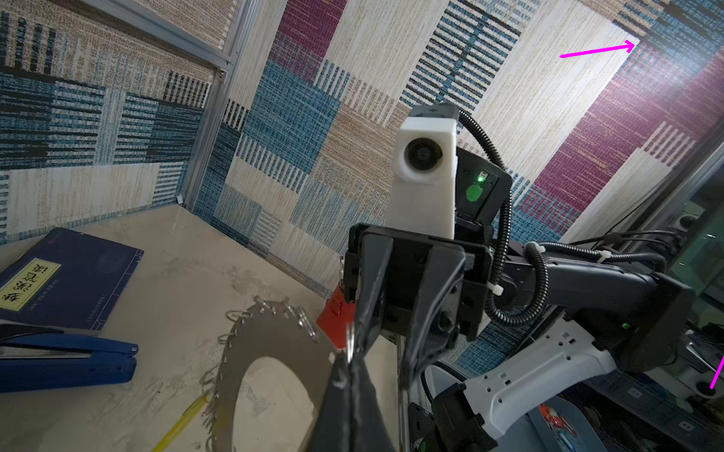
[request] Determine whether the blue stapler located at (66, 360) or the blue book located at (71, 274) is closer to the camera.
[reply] The blue stapler.
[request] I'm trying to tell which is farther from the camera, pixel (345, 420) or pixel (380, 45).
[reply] Pixel (380, 45).
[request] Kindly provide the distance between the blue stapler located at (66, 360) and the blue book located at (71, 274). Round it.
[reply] ~16cm.
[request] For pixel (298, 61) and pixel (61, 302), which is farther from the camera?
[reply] Pixel (298, 61).
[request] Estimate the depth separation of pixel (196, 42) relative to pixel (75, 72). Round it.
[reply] ~13cm.
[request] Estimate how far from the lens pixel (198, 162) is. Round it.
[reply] ~72cm.
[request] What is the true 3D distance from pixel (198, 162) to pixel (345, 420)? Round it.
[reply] ~80cm.
